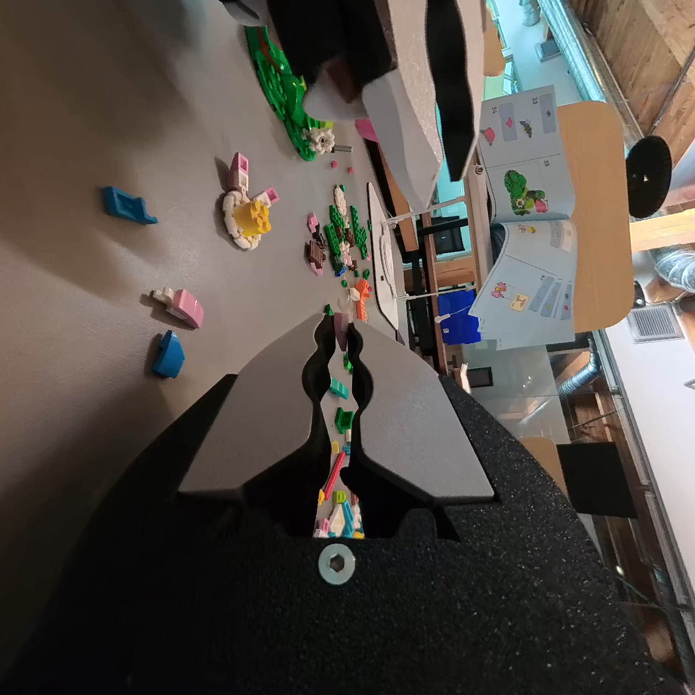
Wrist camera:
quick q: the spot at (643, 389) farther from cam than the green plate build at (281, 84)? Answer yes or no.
yes
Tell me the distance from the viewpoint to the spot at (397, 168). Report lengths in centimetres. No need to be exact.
Approximately 13cm.
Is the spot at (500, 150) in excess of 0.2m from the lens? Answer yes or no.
yes
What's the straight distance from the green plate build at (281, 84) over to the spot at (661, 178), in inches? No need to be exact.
Best guess: 90in.
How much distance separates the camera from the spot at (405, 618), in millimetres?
44mm, roughly.
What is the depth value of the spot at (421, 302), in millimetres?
The spot at (421, 302) sits about 2017mm away.
